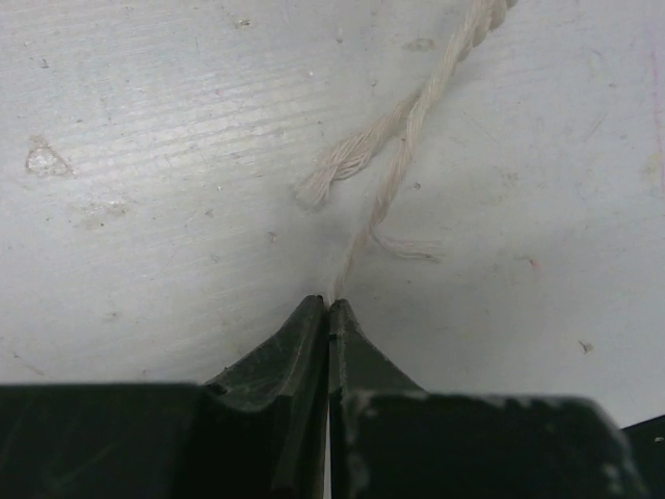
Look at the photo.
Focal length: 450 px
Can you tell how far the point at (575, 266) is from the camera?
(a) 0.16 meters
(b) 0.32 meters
a
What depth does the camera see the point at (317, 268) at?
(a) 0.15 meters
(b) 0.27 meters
a
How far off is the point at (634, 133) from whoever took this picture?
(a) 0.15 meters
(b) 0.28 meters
a
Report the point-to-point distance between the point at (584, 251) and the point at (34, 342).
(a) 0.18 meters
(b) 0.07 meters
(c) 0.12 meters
a
